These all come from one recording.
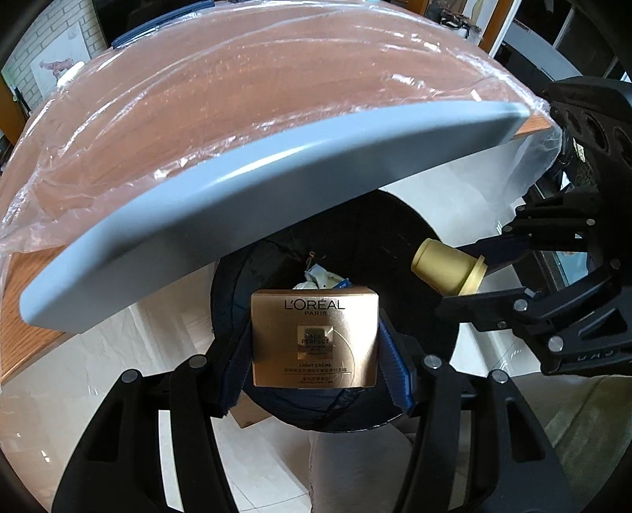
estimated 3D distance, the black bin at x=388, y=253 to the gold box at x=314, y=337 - 219 millimetres
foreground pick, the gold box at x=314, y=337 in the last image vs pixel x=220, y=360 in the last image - pixel x=220, y=360 in the last image
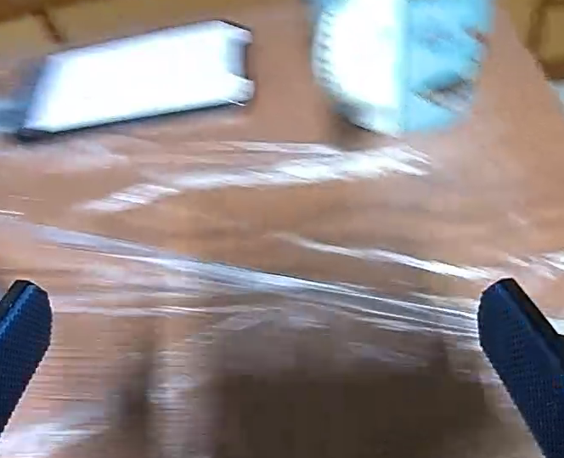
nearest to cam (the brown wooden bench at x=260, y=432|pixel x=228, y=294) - the brown wooden bench at x=260, y=432
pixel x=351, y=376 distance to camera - 176 millimetres
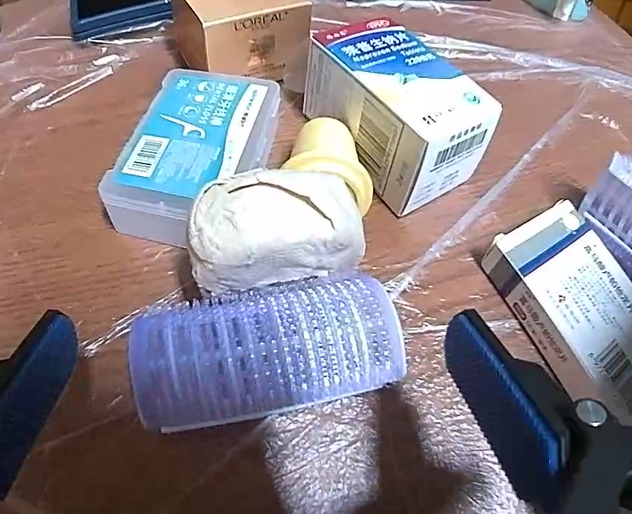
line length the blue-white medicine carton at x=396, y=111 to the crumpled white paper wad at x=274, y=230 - 72 millimetres
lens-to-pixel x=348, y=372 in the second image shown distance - 177 millimetres
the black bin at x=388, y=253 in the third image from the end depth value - 295 millimetres
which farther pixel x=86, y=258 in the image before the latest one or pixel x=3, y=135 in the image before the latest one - pixel x=3, y=135 in the image before the latest one
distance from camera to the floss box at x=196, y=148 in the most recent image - 164 millimetres
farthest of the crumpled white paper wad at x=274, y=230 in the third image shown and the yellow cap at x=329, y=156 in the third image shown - the yellow cap
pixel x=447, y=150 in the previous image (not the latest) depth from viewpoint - 223 millimetres
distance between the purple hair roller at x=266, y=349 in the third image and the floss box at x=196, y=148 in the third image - 88 millimetres
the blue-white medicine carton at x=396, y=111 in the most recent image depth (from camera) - 158 millimetres
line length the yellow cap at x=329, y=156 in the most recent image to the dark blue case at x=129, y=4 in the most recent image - 188 millimetres
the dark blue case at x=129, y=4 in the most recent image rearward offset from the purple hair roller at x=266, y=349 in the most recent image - 122 millimetres
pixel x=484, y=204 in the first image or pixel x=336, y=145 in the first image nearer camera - pixel x=336, y=145 in the first image
